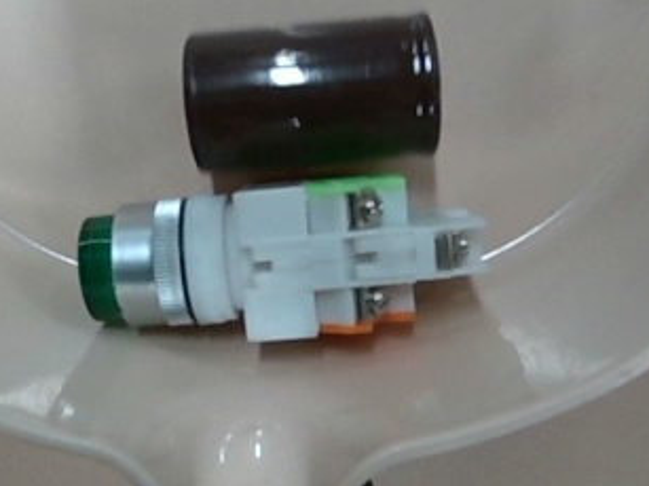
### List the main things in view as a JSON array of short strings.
["dark brown cylinder", "push-button switch with a green cap", "beige container"]

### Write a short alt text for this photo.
A push-button switch and a dark cylinder lie side by side in a shiny beige container.

### For this image, determine the depth of the cylinder seen at (x=311, y=94).
I'd say 18.3 centimeters.

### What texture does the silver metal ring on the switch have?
Fine ridges

### Let me check the distance from point (x=163, y=15) to the cylinder seen at (x=311, y=94).
Approximately 5.2 centimeters.

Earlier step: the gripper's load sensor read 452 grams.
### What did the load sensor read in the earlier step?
452 grams

